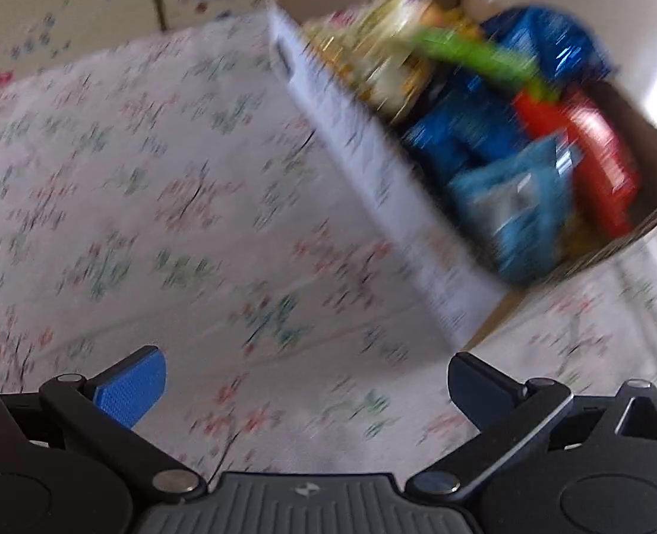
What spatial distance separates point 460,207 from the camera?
0.614ft

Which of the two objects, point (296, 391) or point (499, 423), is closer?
point (499, 423)

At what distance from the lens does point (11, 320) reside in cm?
21.2

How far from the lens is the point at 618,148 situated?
8.55 inches

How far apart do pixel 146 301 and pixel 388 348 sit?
12.9 cm

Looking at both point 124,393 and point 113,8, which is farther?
point 113,8

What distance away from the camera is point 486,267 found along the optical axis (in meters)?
0.162

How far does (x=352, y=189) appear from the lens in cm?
26.4

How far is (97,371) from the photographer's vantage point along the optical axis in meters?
0.201

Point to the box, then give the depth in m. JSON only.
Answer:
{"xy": [379, 177], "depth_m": 0.227}

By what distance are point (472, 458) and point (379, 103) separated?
0.196 m

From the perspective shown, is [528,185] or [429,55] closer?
[528,185]

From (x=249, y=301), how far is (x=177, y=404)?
0.064 metres

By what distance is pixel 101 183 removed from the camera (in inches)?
10.59

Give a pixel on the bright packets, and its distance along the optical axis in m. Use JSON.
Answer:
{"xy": [492, 106], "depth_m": 0.212}

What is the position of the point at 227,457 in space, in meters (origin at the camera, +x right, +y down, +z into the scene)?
(-0.045, 0.086, 0.184)

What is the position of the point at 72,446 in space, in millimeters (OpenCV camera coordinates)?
(-50, 36, 71)

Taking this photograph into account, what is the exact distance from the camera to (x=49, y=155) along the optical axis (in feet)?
0.941

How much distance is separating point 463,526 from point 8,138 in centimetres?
42.3
